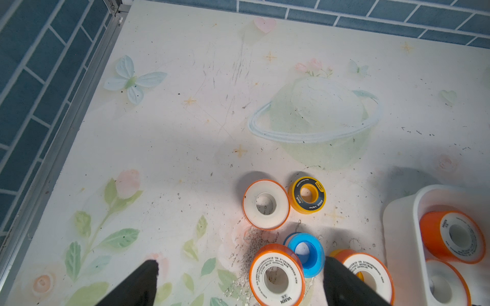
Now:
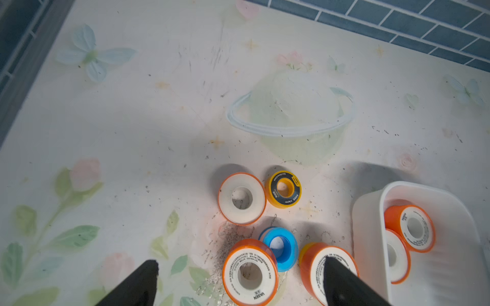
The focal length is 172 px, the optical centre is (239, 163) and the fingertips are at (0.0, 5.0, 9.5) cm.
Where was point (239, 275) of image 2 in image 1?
[265, 279]
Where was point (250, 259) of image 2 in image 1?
[275, 263]
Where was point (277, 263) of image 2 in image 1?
[303, 269]
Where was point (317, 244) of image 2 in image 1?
[344, 250]
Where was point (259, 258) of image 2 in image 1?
[285, 262]
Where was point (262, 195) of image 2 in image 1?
[286, 201]
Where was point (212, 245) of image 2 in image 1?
[239, 249]
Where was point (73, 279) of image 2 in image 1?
[119, 275]
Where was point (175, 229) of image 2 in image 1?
[204, 233]
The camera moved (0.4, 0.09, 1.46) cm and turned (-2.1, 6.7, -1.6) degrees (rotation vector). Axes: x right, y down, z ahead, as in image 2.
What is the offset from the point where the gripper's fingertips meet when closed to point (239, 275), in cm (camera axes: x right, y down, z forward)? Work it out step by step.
Same point in image 1: (265, 279)
Lens distortion: small
Without the rotation = (265, 279) rotated by (2.1, -6.7, 1.6) degrees = (241, 269)
Shift in y = 269 - 275 = -6 px, too small to triangulate
Depth ~ 22.7 cm
Right of the camera ~ 0.0 cm
Down from the camera ~ 13.8 cm
From the fingertips = (right, down, depth) - fingertips = (0.0, 13.8, 22.7) - (0.0, 5.0, 9.5) = (0.0, 8.8, 13.2) cm
Between the fingers? no
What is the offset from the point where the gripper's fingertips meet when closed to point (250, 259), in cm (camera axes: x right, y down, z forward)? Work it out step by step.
Same point in image 1: (275, 263)
Lens distortion: small
Without the rotation = (275, 263) rotated by (2.1, -6.7, 1.6) degrees = (251, 254)
Shift in y = 254 - 259 = -5 px, too small to triangulate
Depth ~ 22.2 cm
Right of the camera ~ 1.4 cm
Down from the camera ~ 11.6 cm
From the fingertips = (right, down, depth) - fingertips = (1.4, 11.6, 22.2) - (0.0, 5.0, 9.5) = (1.4, 6.6, 12.7) cm
Between the fingers? no
